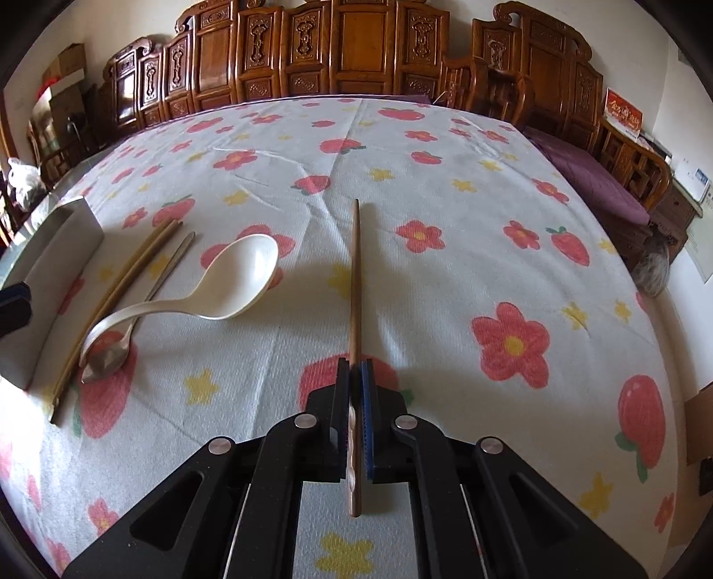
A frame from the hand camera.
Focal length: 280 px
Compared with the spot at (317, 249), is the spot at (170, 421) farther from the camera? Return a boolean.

False

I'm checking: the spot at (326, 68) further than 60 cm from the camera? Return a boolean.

True

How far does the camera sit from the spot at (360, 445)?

The spot at (360, 445) sits about 10.4 cm away.

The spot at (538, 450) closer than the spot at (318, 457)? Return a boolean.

False

